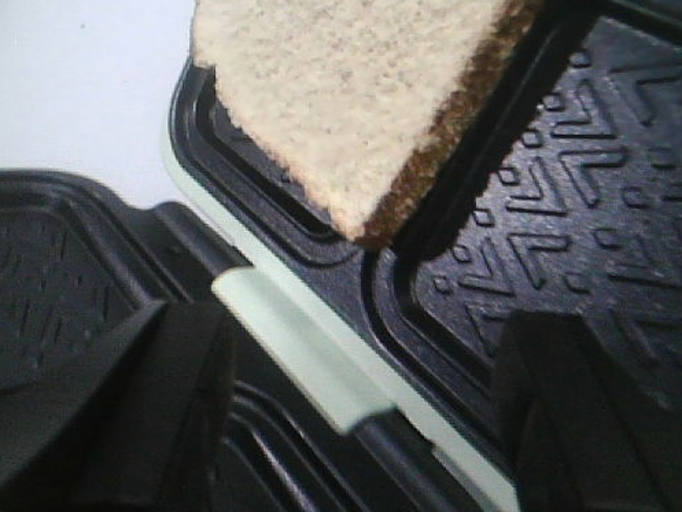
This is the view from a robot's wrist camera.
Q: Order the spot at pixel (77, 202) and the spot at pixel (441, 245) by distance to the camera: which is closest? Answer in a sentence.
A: Of the spot at pixel (77, 202) and the spot at pixel (441, 245), the shallower in depth is the spot at pixel (441, 245).
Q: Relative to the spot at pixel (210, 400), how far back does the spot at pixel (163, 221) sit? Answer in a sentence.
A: The depth of the spot at pixel (163, 221) exceeds that of the spot at pixel (210, 400) by 178 mm.
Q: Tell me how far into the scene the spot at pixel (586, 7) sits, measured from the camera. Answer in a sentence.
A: Looking through the camera, the spot at pixel (586, 7) is about 180 mm away.
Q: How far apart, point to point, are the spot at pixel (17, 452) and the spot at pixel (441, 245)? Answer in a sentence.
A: Measured in 3D, the distance from the spot at pixel (17, 452) to the spot at pixel (441, 245) is 154 mm.
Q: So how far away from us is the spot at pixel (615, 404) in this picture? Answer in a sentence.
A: The camera is separated from the spot at pixel (615, 404) by 90 mm.
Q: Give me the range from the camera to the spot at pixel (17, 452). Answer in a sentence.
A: The camera sees the spot at pixel (17, 452) at a depth of 74 mm.
